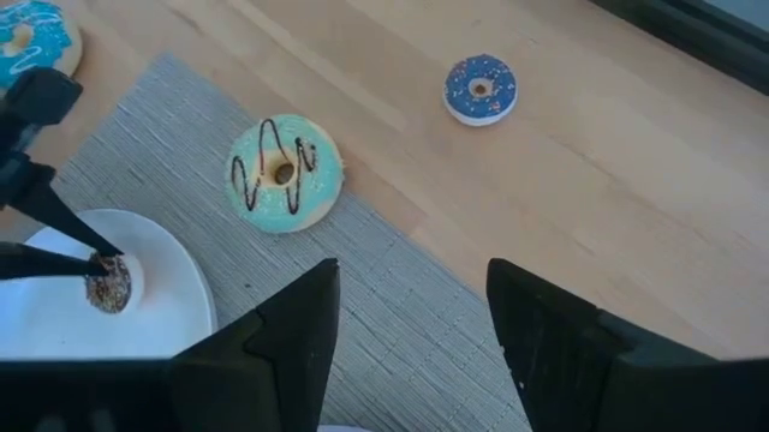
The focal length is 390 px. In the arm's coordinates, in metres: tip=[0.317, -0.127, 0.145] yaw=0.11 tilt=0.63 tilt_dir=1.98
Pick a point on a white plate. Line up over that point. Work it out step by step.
White plate: pixel (54, 328)
Going straight down, the gripper lands at: (451, 299)
Offset right in the picture ≈ -0.296 m
Offset up in the picture ≈ -0.023 m
Picture right, in the arm's axes = (cos(yaw), sin(yaw)) = (cos(0.11), sin(0.11)) = (0.994, 0.110)
Picture up, in the arm's axes = (-sin(yaw), cos(yaw)) = (-0.110, 0.994)
Move = offset right · picture right + offset up · picture up = -0.296 · (0.994, 0.110) + (-0.023) · (-0.110, 0.994) = (-0.292, -0.055) m
New position = tip + move = (0.317, -0.127) + (-0.292, -0.055) = (0.025, -0.182) m
Distance to move = √((-0.292)² + (-0.055)²) = 0.297 m
Lined up already (within 0.02 m)? 0.297 ≥ 0.02, so no
